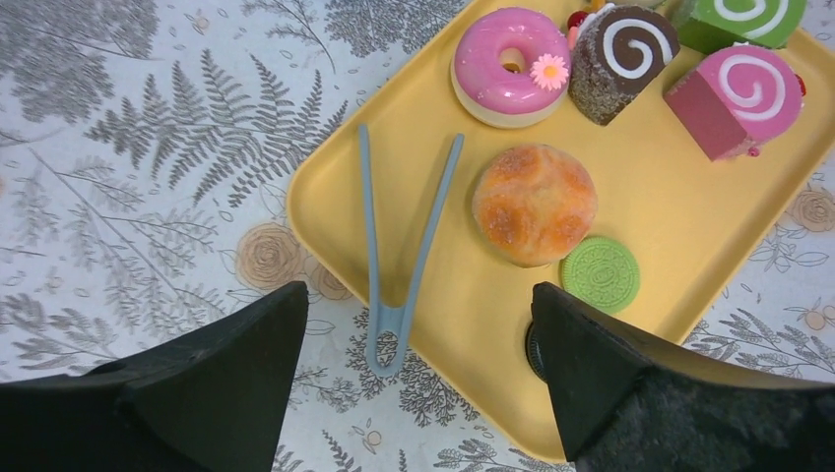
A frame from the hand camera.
Prompt: camera frame (x forward, y left, z up): where is the green cookie relative to the fingertip point, in mm?
Response: (88, -100, -1)

Prompt: where's the pink swirl slice relative to the fingertips? xyz in mm, axes x forward, y left, z up
Response: (79, -176, 96)

Prompt: the fingertips are the origin. camera axes are x forward, y left, z up. where is the orange bun, in mm?
Response: (64, -57, 36)

